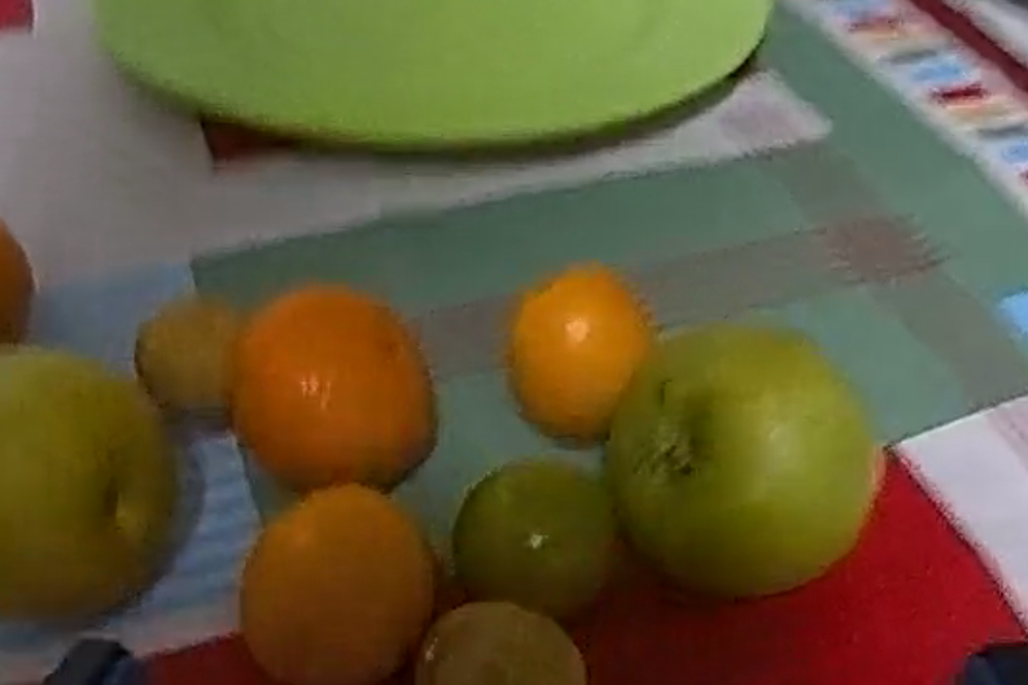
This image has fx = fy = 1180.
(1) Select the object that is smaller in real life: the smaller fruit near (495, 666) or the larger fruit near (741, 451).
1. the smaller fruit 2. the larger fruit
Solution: 1.
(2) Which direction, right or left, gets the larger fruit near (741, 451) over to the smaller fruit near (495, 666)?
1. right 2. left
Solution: 2.
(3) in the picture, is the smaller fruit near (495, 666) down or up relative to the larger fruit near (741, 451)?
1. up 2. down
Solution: 2.
